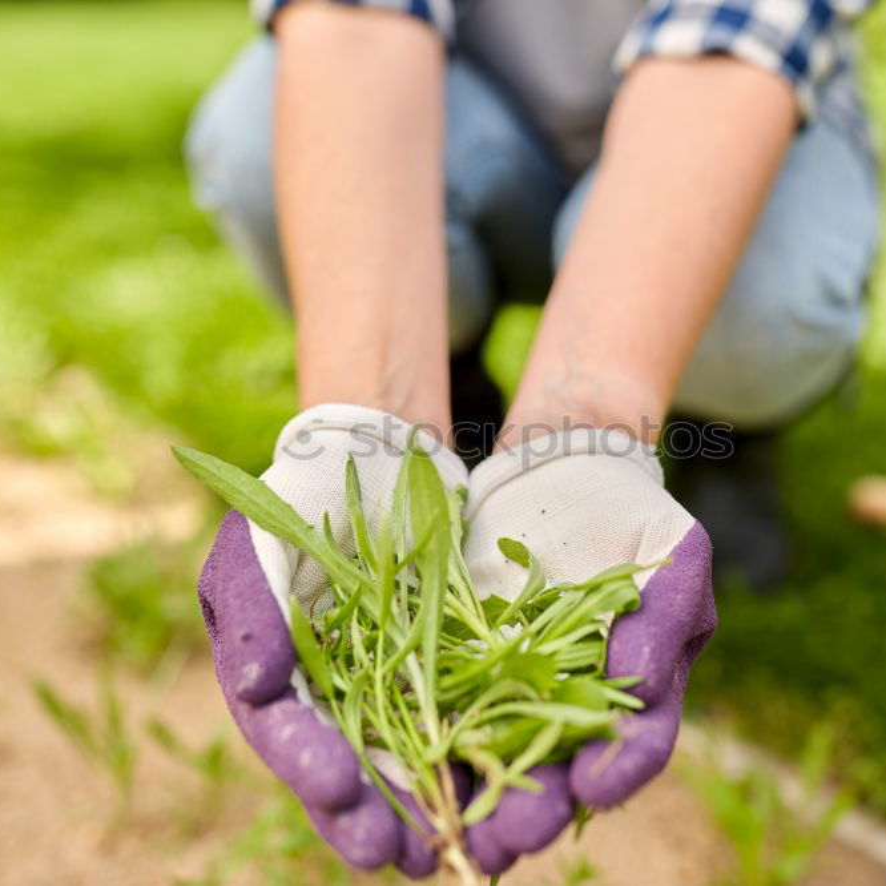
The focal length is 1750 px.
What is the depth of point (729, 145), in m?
0.751
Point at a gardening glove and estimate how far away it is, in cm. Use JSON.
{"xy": [265, 636], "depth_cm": 60.2}
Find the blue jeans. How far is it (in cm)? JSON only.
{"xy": [542, 213], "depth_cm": 98.3}
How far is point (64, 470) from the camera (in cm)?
111.3
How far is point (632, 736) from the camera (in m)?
0.601
